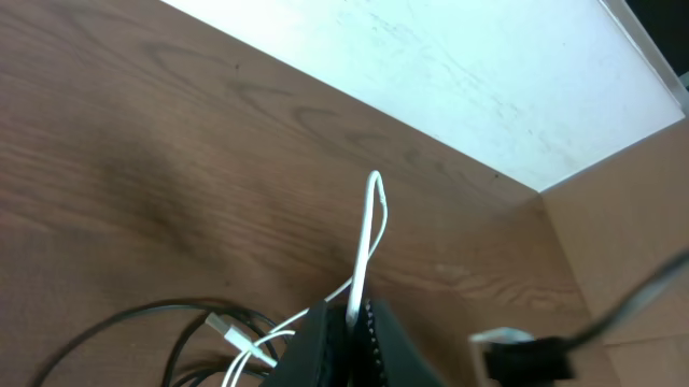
Query: I need to know: is the surface at (x=177, y=247) nearer the camera than the surface at (x=191, y=131) is? Return a boolean.
Result: True
Query: Let me know the depth of the surface at (x=371, y=316). A rough figure will do.
Result: Roughly 0.08 metres.
Query: In terms of distance to the camera, which is greater: the surface at (x=446, y=288) or the surface at (x=224, y=248)?
Result: The surface at (x=446, y=288).
Query: Say the depth of the surface at (x=95, y=359). A rough figure will do.
Result: Roughly 0.25 metres.
Query: I want to know how far the surface at (x=503, y=49) is from the camera. A rough figure will do.
Result: Roughly 0.59 metres.
Query: dist the surface at (x=224, y=248) to the surface at (x=446, y=288)? A rough figure will do.
Result: Roughly 0.35 metres.
